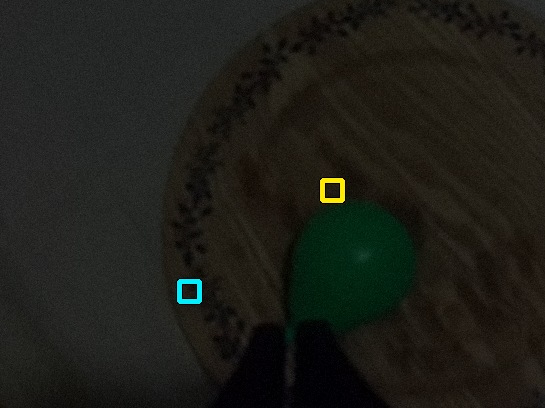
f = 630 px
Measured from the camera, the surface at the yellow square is 419 millimeters away.
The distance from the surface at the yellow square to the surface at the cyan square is 116 millimeters.
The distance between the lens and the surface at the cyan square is 410 millimeters.
